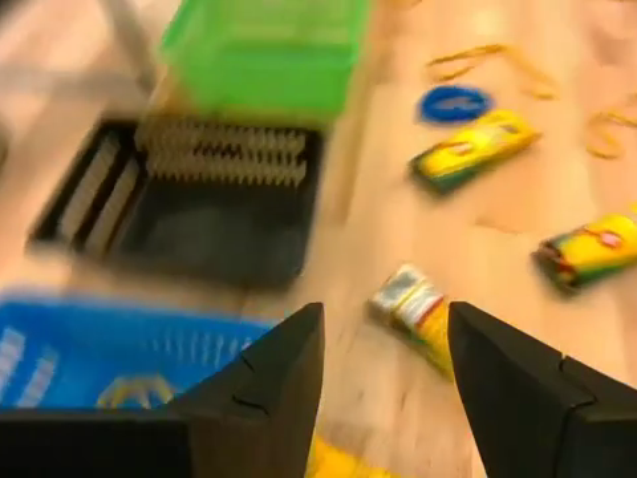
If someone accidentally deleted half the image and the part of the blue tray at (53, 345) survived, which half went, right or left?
right
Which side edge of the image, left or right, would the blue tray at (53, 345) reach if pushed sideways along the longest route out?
right
